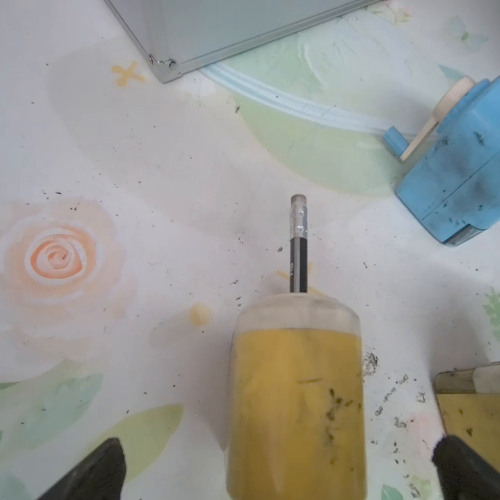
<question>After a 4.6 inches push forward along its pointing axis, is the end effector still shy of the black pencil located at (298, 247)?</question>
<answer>No</answer>
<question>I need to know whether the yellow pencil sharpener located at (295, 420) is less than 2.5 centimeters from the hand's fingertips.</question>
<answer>Yes</answer>
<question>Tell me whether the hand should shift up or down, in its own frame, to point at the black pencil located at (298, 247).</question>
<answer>Up</answer>
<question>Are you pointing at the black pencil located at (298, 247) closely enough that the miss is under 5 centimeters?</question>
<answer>Yes</answer>
